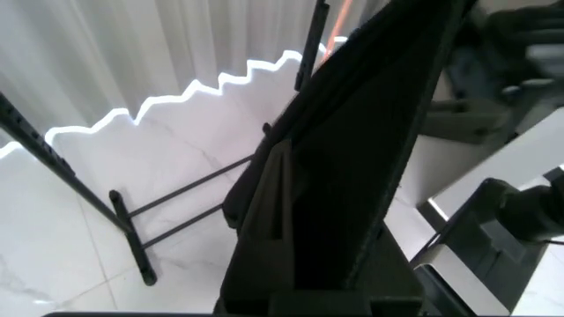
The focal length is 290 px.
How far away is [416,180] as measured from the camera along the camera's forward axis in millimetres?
1394

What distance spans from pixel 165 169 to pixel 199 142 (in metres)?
0.200

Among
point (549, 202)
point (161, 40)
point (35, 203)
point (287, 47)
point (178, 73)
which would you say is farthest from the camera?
point (287, 47)

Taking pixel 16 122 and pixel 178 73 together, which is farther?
pixel 178 73

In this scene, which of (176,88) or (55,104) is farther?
(176,88)

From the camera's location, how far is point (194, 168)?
1266 mm

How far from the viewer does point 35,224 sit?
3.423ft

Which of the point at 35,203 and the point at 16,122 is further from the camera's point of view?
the point at 35,203

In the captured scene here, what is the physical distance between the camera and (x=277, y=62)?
1.699 metres

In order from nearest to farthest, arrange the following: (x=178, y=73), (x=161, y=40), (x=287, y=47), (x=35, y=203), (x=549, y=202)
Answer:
(x=549, y=202) → (x=35, y=203) → (x=161, y=40) → (x=178, y=73) → (x=287, y=47)

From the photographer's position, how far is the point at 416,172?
1420 mm

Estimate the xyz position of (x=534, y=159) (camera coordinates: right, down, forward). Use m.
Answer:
(0.736, 0.000, 0.826)

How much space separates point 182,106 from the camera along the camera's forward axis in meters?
1.425

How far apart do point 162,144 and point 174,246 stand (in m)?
0.475

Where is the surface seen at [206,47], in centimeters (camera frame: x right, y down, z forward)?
(-36.1, -55.2, 140.2)

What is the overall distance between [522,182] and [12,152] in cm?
186.5

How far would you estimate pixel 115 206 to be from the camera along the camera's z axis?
109.5 cm

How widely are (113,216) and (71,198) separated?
0.357m

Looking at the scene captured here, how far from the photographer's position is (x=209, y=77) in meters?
1.534

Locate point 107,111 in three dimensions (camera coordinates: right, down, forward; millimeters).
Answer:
(-813, -227, 1337)

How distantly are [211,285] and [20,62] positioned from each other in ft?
3.434

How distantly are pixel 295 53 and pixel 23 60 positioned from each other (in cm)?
129.6

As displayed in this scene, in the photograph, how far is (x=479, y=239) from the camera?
0.501 meters
